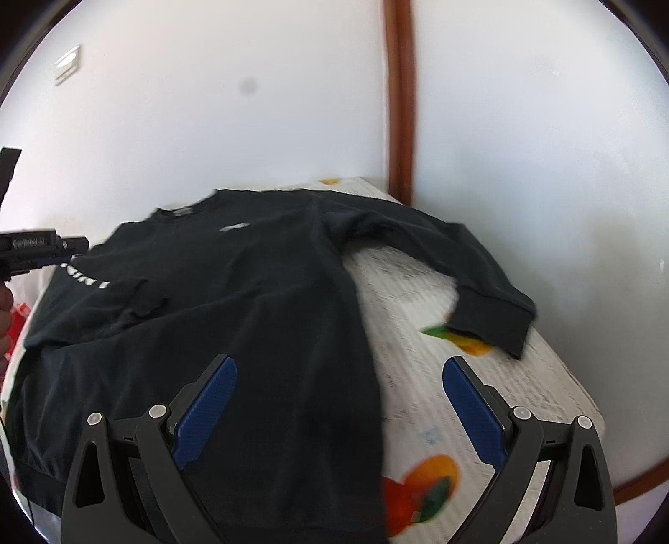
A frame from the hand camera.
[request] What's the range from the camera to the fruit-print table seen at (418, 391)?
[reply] approximately 18.7 centimeters
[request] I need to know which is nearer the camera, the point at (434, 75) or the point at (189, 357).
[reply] the point at (189, 357)
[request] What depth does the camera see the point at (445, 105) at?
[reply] approximately 38.0 centimeters
